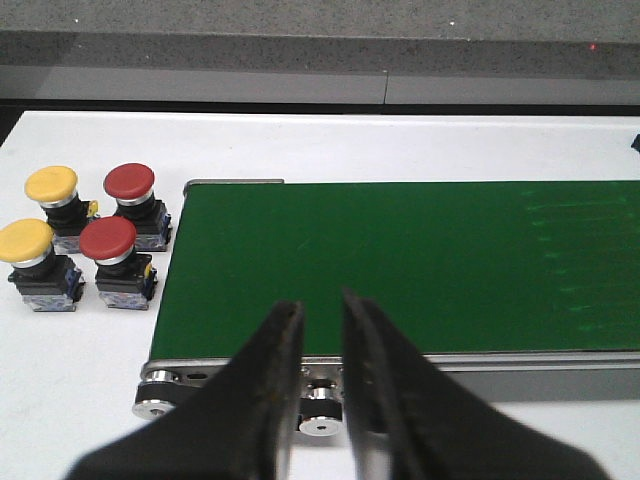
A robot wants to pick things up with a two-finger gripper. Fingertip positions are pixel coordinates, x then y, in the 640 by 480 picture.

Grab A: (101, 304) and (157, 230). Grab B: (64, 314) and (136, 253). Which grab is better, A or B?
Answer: A

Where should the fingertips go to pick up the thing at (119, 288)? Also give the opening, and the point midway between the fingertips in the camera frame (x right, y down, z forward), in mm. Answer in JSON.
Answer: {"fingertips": [[76, 280], [158, 245]], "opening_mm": 60, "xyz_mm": [-150, 33, 366]}

